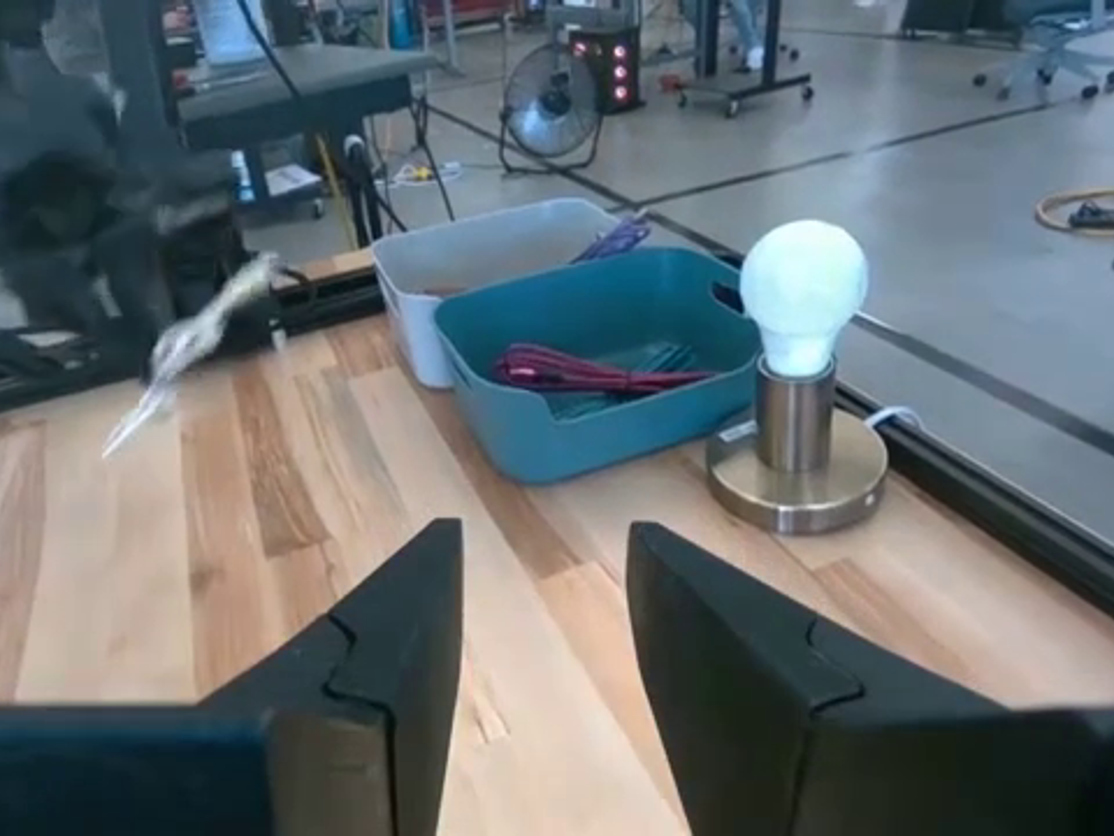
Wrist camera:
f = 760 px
Would tapping the white bulb located at 806,275 from the left move it closer to the middle of the image?
No
With the least rotation, the arm should get the white bulb located at 806,275 off the edge of the image. Should the camera yaw right or left?
Left
